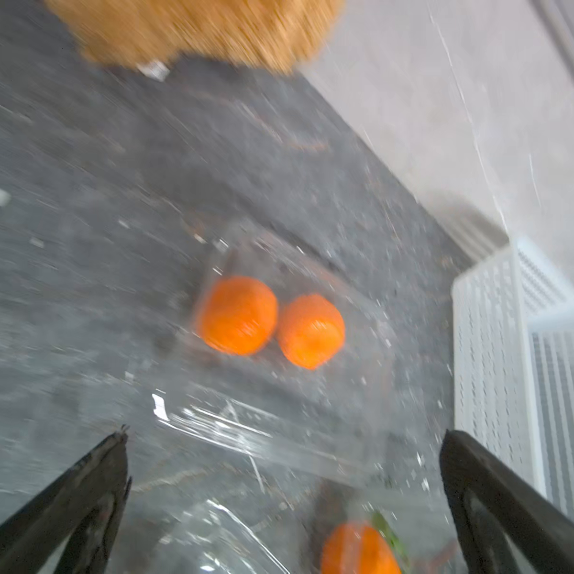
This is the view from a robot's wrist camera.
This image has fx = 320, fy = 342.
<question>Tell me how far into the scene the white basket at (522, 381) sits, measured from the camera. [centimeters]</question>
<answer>Approximately 34.2 centimeters.</answer>
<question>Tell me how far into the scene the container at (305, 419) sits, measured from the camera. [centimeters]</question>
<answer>Approximately 28.8 centimeters.</answer>
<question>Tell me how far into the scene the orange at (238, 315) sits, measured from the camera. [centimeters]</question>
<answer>Approximately 21.8 centimeters.</answer>
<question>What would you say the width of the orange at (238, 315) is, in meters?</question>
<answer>Approximately 0.052 meters.</answer>
